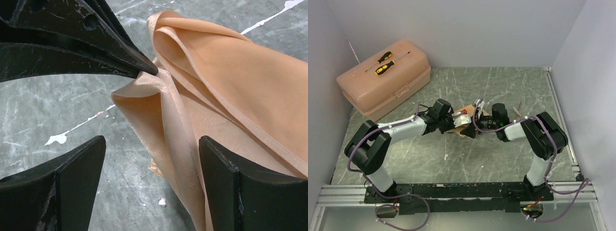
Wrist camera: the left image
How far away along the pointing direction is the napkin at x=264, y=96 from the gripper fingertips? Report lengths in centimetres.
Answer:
3.9 cm
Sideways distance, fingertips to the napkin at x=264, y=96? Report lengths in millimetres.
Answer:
Right 91 mm
